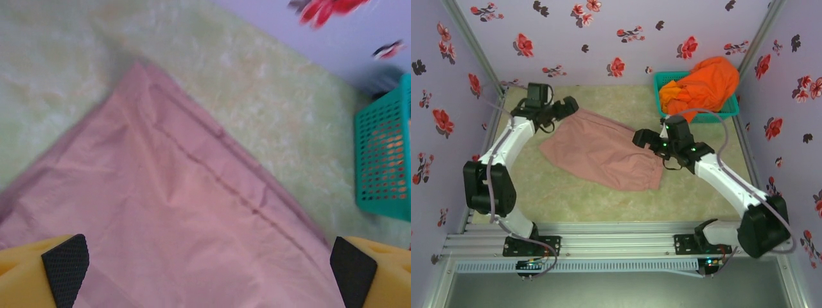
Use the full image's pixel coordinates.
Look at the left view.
Q1. Left of the end effector or right of it, where's the pink cloth at (186, 217)?
A1. Relative to the end effector, the pink cloth at (186, 217) falls on the left.

Q2. Tell me the distance from the viewpoint to the pink cloth at (186, 217). No need to be exact.
A2. The distance between the lens and the pink cloth at (186, 217) is 30 centimetres.

